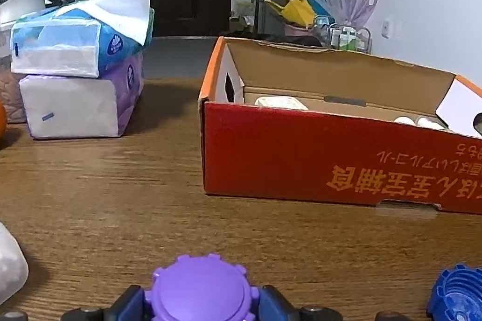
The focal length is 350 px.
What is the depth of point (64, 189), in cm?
25.9
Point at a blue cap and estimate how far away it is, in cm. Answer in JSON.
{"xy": [469, 310], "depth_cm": 15.5}
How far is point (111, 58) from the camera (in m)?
0.28
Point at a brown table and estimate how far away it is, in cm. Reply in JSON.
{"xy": [112, 214], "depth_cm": 23.4}
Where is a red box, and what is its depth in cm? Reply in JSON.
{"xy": [368, 167], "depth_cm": 21.8}
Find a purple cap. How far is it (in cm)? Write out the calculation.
Pixel: (203, 317)
Opposite edges: (150, 309), (253, 306)
Apparent span = sqrt((253 - 150)^2 + (309 - 306)^2) = 103 px
True span ≈ 4.3 cm
Depth = focal length * true span / apparent span = 350 * 4.3 / 103 = 14.6 cm
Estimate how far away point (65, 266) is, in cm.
19.6
